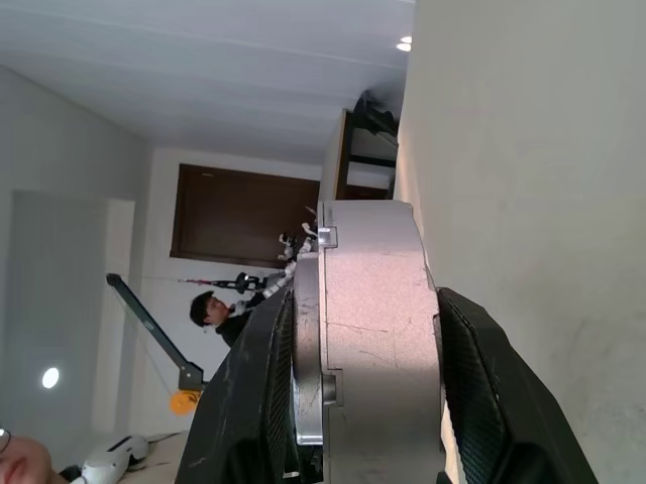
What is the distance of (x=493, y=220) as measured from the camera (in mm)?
330

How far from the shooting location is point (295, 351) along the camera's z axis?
0.085m

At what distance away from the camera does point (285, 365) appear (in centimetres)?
7.6

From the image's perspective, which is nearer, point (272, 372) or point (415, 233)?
point (272, 372)

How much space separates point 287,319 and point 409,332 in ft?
0.084

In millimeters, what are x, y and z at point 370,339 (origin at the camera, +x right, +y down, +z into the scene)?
(11, 21, 82)

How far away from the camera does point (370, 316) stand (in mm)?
84

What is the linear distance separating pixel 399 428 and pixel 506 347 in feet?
0.088

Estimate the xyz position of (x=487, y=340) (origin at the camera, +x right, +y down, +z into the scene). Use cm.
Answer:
(3.2, 1.9, 7.4)

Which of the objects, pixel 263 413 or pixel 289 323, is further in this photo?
pixel 289 323

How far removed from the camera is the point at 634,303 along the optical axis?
0.185 m

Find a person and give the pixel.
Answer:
(217, 314)

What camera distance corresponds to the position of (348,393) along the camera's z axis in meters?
0.080

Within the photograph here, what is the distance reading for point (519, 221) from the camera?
28.8 centimetres

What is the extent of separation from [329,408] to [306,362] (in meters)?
0.011

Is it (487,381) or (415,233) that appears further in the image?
(415,233)

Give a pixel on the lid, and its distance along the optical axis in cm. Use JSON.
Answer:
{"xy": [308, 332], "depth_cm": 8.6}

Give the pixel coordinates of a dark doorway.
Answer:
(242, 217)

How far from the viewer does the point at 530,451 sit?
6.1cm
